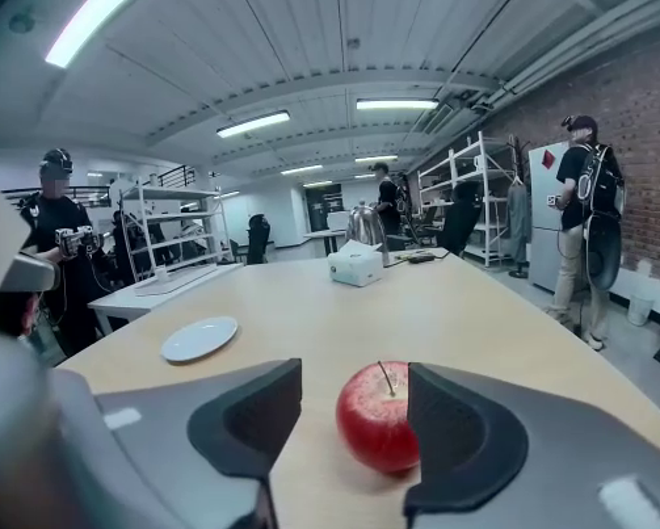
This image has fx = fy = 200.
The spot at pixel (433,302) — depth?
A. 0.2m
B. 0.4m
Answer:
B
Tell me the distance between the camera and the apple at pixel (379,416). Roughly is fine.
Answer:
0.1m
What distance separates the spot at pixel (326,206) from the camera?
A. 1.6m
B. 5.2m
C. 2.9m
D. 9.4m
Answer:
B
